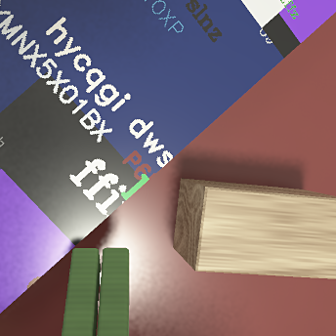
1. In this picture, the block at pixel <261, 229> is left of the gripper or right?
It's right for the block at pixel <261, 229>.
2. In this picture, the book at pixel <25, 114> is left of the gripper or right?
It's left for the book at pixel <25, 114>.
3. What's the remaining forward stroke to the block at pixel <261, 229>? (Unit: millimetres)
5 mm in the pointing direction.
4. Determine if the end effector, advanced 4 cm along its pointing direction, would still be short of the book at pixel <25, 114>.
no
